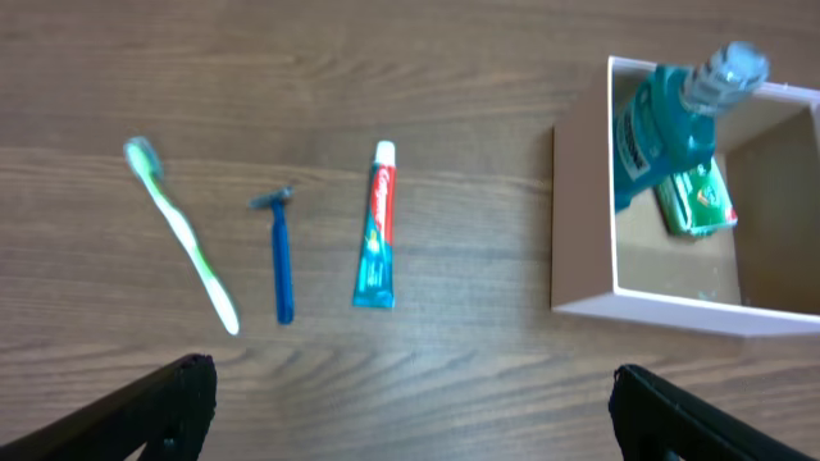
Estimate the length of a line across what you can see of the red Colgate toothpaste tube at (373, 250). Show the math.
True size ≈ 12.8 cm
Edge pixels: (373, 306), (374, 159)
Size in the image = sqrt((374 - 373)^2 + (306 - 159)^2) = 147 px
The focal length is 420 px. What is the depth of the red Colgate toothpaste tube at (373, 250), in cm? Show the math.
Distance from the camera = focal length * true size / size in the image = 420 * 12.8 / 147 = 36.6 cm
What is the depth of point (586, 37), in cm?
45.4
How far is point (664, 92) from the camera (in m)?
0.281
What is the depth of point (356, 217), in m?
0.370
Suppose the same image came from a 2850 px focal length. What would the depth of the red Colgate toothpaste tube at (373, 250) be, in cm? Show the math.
Distance from the camera = focal length * true size / size in the image = 2850 * 12.8 / 147 = 248.2 cm
